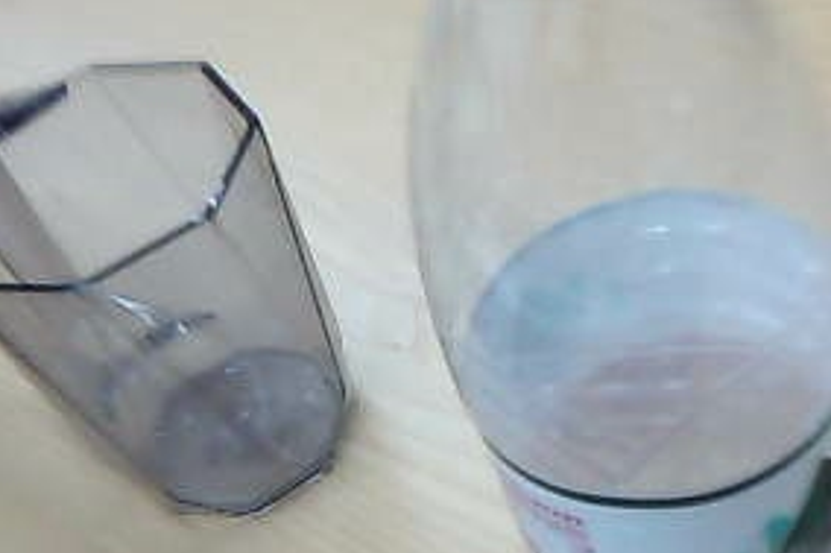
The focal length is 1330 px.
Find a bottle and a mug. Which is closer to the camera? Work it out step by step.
Bottle: at (639, 317), depth ≈ 17.0 cm
Mug: at (144, 285), depth ≈ 29.1 cm
Compare the depths: 17.0 < 29.1
Closer: bottle
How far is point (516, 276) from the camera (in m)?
0.170
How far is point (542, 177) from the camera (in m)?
0.161
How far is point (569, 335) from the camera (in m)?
0.173
